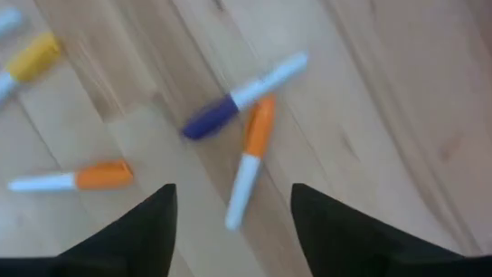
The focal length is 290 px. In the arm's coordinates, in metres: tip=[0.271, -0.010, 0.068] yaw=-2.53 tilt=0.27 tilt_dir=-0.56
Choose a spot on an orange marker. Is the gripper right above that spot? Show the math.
Orange marker: pixel (250, 159)
Spot straight below the gripper: (236, 157)
Gap right in the picture ≈ 0.009 m
Gap up in the picture ≈ 0.000 m
Picture right, in the arm's axes = (cos(yaw), sin(yaw)) = (cos(-2.53), sin(-2.53)) = (-0.819, -0.574)
Picture up, in the arm's axes = (-sin(yaw), cos(yaw)) = (0.574, -0.819)
Move = gap right * picture right + gap up * picture up = 0.009 * (-0.819, -0.574) + 0.000 * (0.574, -0.819) = (-0.007, -0.005) m
New position = tip + move = (0.271, -0.010) + (-0.007, -0.005) = (0.264, -0.015) m
Distance to move = sqrt((-0.007)^2 + (-0.005)^2) = 0.009 m
Lined up (within 0.02 m)? 0.009 < 0.02, so yes
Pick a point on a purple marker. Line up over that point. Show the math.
Purple marker: pixel (223, 109)
Spot straight below the gripper: (236, 157)
Gap right in the picture ≈ -0.008 m
Gap up in the picture ≈ 0.031 m
Picture right, in the arm's axes = (cos(yaw), sin(yaw)) = (cos(-2.53), sin(-2.53)) = (-0.819, -0.574)
Picture up, in the arm's axes = (-sin(yaw), cos(yaw)) = (0.574, -0.819)
Move = gap right * picture right + gap up * picture up = -0.008 * (-0.819, -0.574) + 0.031 * (0.574, -0.819) = (0.024, -0.021) m
New position = tip + move = (0.271, -0.010) + (0.024, -0.021) = (0.295, -0.031) m
Distance to move = sqrt(0.024^2 + (-0.021)^2) = 0.032 m
Lined up before moving (within 0.02 m)? 0.032 >= 0.02, so no
